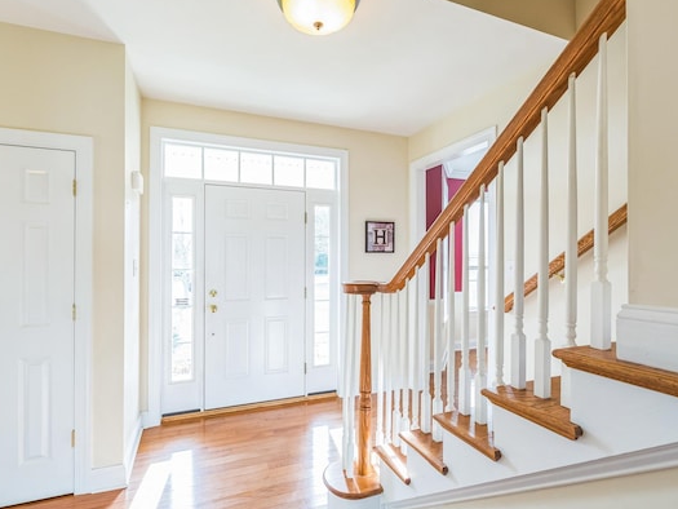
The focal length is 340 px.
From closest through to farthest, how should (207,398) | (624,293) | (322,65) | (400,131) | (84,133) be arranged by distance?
(624,293), (84,133), (322,65), (207,398), (400,131)

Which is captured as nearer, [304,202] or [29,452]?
[29,452]

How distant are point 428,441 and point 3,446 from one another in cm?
217

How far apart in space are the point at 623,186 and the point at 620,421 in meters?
1.41

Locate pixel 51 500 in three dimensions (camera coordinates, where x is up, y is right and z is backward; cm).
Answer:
(-135, -158, -178)

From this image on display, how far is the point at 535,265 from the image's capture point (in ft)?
7.24

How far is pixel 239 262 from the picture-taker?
298cm

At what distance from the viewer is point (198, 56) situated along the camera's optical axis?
210 cm

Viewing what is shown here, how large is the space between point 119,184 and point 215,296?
1235 mm

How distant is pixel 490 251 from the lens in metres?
3.12

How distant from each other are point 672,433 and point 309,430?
7.89 feet

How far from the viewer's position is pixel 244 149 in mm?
2950

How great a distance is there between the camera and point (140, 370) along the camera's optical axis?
2.59 m

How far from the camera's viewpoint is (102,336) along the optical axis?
6.28 ft

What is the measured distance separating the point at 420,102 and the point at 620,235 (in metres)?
1.78

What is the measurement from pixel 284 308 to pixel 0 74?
7.87 ft

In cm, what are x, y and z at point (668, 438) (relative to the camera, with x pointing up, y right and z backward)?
(-32, 57, -63)

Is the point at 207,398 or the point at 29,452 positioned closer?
the point at 29,452

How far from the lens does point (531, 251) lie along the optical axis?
7.19 feet

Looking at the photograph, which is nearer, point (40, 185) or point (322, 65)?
point (40, 185)

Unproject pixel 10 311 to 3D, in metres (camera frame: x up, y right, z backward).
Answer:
(-0.31, -1.75, -1.72)

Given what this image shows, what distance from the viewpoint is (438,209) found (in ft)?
15.7

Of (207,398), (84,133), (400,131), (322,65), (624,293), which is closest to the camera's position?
(624,293)
